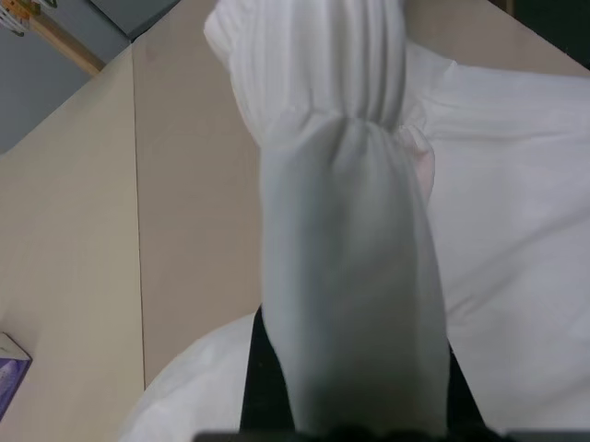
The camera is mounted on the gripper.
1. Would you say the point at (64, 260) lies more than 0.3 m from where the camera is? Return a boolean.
true
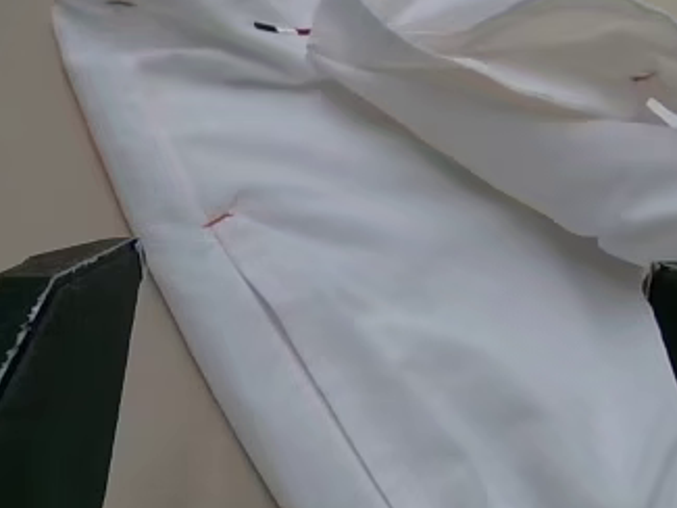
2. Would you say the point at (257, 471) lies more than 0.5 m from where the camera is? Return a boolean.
false
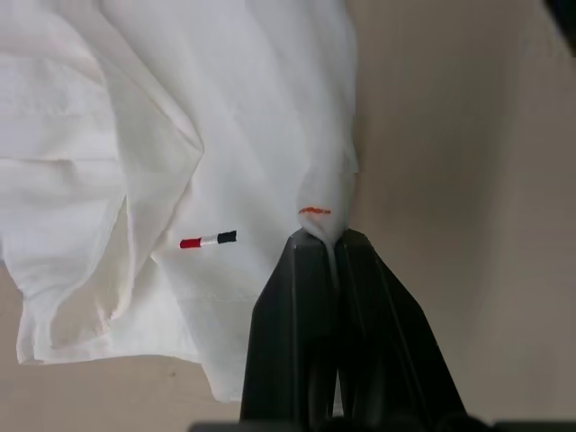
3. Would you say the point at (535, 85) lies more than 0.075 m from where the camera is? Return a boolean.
true
